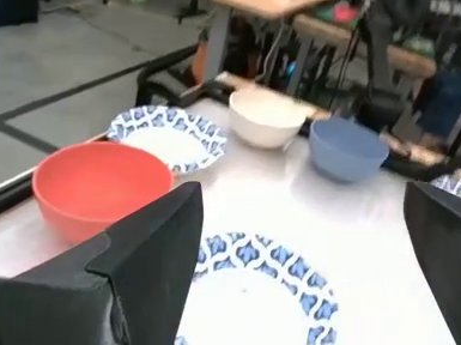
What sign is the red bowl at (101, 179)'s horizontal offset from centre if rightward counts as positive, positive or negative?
negative
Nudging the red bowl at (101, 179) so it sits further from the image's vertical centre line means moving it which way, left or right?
left
